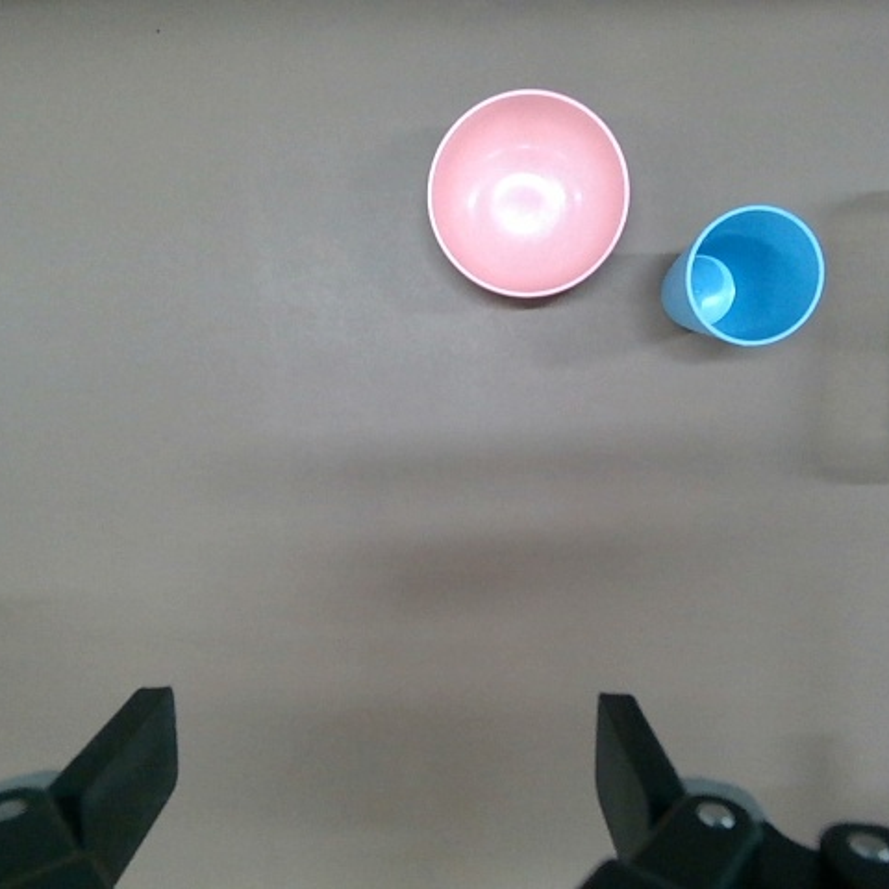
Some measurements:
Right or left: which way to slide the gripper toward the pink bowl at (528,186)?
right
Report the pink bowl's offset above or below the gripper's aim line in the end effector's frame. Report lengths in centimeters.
up by 20.7 centimeters
